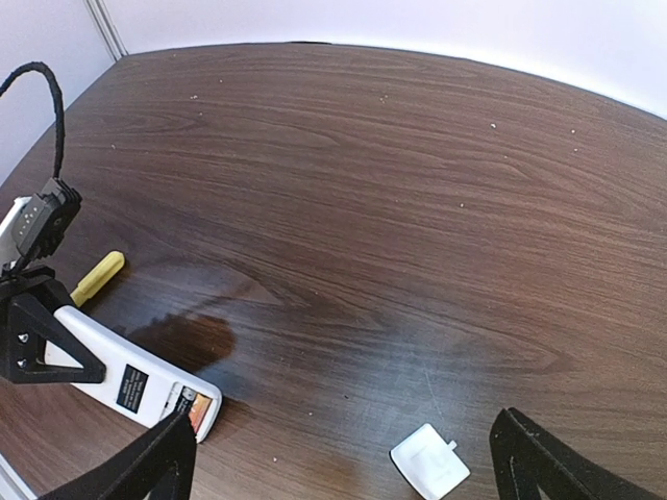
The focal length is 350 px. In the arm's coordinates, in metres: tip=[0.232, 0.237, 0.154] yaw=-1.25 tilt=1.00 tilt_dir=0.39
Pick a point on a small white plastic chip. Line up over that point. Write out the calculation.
Small white plastic chip: pixel (424, 458)
Where the gripper would land: (368, 447)
Error right in the image ≈ 0.036 m
Error up in the image ≈ -0.011 m
Image right, in the arm's axes = (cos(yaw), sin(yaw)) = (cos(-1.25), sin(-1.25)) = (0.315, -0.949)
Image up, in the arm's axes = (-sin(yaw), cos(yaw)) = (0.949, 0.315)
Move = error right × image right + error up × image up = 0.036 × (0.315, -0.949) + (-0.011) × (0.949, 0.315) = (0.001, -0.038) m
New position = tip + move = (0.232, 0.237) + (0.001, -0.038) = (0.233, 0.199) m
Length of the move = √(0.001² + (-0.038)²) = 0.038 m
Lined up to begin with (within 0.02 m)? 0.038 ≥ 0.02, so no
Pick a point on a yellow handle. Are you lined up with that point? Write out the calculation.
Yellow handle: pixel (112, 263)
Where the gripper would land: (368, 447)
Error right in the image ≈ -0.239 m
Error up in the image ≈ 0.150 m
Image right, in the arm's axes = (cos(yaw), sin(yaw)) = (cos(-1.25), sin(-1.25)) = (0.315, -0.949)
Image up, in the arm's axes = (-sin(yaw), cos(yaw)) = (0.949, 0.315)
Move = error right × image right + error up × image up = -0.239 × (0.315, -0.949) + 0.150 × (0.949, 0.315) = (0.067, 0.274) m
New position = tip + move = (0.232, 0.237) + (0.067, 0.274) = (0.299, 0.511) m
Length of the move = √(0.067² + 0.274²) = 0.282 m
Lined up (within 0.02 m)? 0.282 ≥ 0.02, so no
